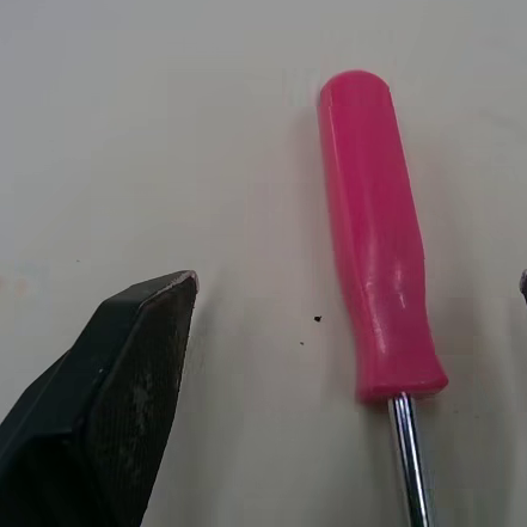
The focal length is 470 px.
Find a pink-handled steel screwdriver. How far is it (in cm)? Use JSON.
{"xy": [378, 276], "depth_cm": 10.5}
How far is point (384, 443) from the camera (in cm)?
10.5
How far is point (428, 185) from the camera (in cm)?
13.5
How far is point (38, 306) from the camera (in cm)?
11.2
